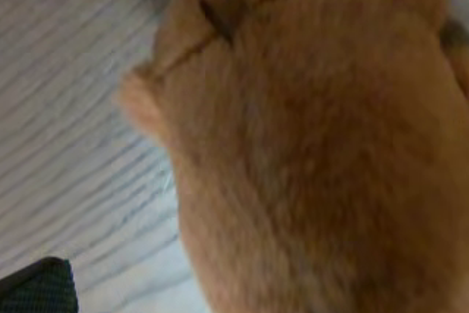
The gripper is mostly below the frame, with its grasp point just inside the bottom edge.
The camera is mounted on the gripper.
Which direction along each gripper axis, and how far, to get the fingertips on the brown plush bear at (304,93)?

2 mm right, then 40 mm up, then 11 mm forward

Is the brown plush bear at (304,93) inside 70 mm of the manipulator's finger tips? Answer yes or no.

yes

